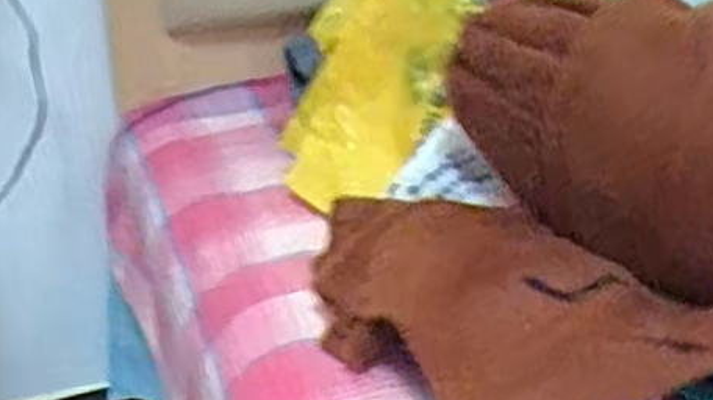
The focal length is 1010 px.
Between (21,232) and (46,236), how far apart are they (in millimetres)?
28

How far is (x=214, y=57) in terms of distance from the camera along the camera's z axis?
1166 millimetres

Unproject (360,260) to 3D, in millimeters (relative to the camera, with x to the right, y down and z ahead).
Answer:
(3, 46, 766)

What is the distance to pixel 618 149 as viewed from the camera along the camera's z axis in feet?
2.48

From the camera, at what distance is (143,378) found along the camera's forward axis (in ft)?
4.21

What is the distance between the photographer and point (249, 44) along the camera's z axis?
1152mm

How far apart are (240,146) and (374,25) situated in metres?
0.23

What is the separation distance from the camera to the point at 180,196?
1.02 m

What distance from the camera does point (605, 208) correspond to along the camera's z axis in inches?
31.28

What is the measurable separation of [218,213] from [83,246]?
221mm

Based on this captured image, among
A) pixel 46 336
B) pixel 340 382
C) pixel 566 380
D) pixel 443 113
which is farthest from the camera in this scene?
pixel 46 336

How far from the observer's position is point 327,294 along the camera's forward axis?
30.22 inches

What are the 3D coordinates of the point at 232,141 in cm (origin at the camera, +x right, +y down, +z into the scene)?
(-13.2, -6.2, 107.7)

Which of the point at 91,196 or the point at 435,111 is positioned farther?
the point at 91,196

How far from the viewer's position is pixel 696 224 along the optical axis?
73.2 centimetres

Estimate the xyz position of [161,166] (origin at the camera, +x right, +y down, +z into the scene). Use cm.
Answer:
(-20.8, -3.6, 108.0)

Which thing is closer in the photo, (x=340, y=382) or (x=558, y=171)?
(x=340, y=382)

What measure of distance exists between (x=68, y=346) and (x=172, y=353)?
0.38m

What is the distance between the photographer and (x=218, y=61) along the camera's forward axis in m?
1.18

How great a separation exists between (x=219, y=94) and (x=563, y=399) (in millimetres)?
643

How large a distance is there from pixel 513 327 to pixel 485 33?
0.24m

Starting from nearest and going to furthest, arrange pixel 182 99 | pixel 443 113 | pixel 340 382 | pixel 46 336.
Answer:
pixel 340 382
pixel 443 113
pixel 182 99
pixel 46 336

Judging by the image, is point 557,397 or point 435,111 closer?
point 557,397
